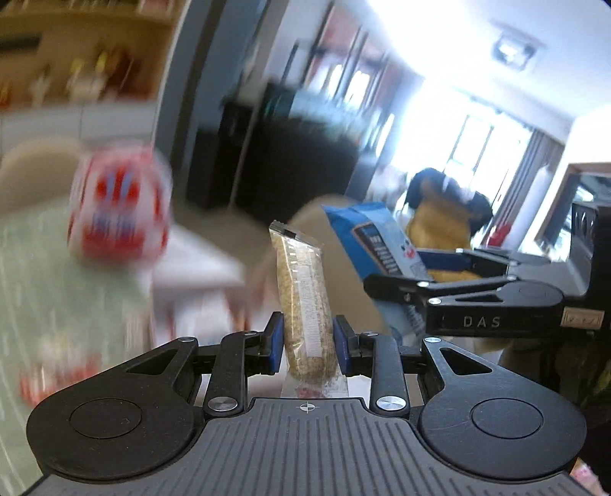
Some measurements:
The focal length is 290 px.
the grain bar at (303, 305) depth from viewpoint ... 15 centimeters.
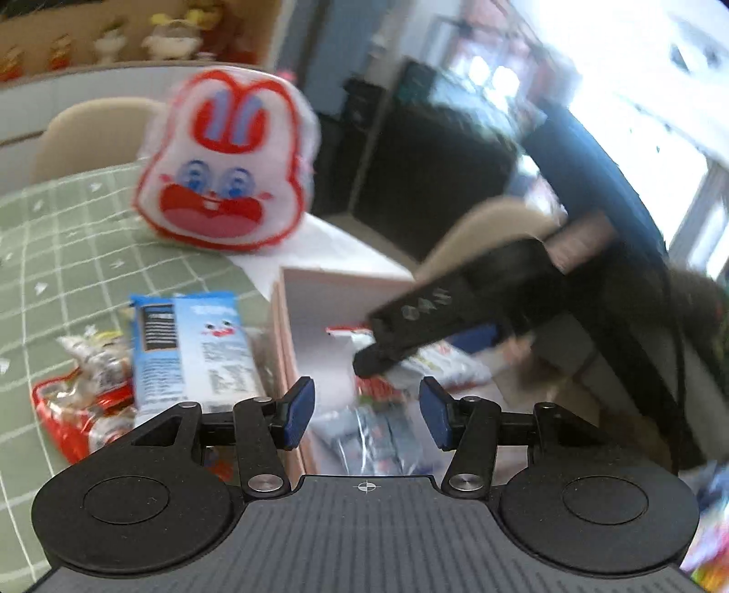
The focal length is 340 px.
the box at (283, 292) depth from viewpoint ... 25 centimeters.
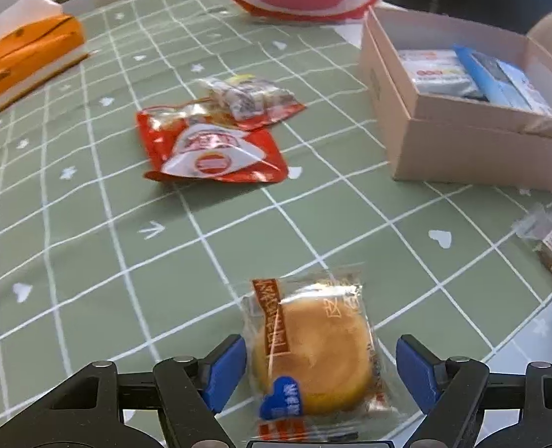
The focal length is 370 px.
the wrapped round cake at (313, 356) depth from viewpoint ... 13 centimeters.
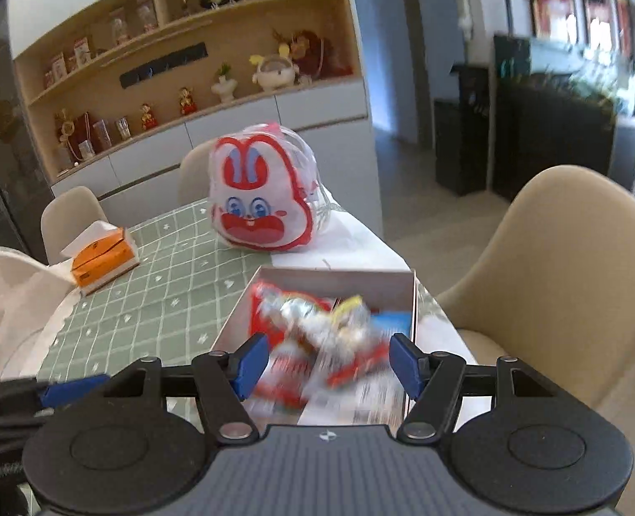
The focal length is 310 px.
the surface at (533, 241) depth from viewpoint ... 49 centimeters.
